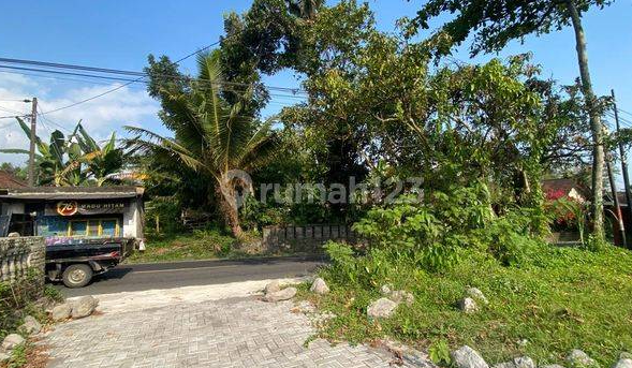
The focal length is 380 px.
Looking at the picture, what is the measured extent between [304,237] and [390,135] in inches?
266

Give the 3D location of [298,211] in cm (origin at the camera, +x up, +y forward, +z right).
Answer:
(-126, 1693, -76)

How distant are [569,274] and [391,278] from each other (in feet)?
10.9

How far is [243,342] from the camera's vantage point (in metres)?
4.65

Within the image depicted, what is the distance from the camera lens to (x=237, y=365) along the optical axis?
396 centimetres

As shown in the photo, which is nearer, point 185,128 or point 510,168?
point 510,168

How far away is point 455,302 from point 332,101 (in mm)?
7336

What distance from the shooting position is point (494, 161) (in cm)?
927

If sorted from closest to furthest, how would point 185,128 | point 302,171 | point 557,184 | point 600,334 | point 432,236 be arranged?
point 600,334
point 432,236
point 185,128
point 302,171
point 557,184

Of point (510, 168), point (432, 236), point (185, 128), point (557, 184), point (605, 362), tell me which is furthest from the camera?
point (557, 184)

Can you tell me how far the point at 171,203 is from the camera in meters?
19.0

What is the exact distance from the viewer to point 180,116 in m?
14.4

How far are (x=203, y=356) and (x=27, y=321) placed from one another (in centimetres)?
305

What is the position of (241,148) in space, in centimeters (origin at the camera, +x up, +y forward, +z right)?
(139, 1491, -291)

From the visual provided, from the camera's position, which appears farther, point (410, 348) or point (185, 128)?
point (185, 128)

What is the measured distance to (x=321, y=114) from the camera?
11.9 metres

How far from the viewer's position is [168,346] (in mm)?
4620

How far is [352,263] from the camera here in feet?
22.2

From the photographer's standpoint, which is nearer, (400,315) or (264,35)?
(400,315)

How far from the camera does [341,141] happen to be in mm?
14631

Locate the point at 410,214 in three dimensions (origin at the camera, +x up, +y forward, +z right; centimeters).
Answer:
(-62, 765, 194)

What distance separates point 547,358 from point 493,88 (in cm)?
657

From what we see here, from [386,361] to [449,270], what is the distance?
312 cm
